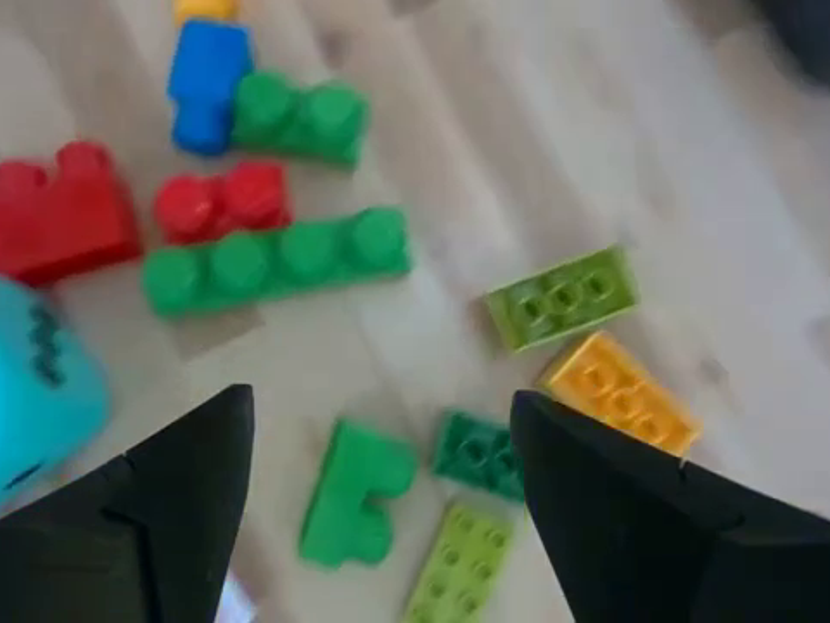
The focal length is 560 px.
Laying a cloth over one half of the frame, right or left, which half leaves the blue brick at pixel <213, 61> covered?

left

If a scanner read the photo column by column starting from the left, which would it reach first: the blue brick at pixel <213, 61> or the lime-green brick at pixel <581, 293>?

the blue brick

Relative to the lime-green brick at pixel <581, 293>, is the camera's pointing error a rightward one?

no

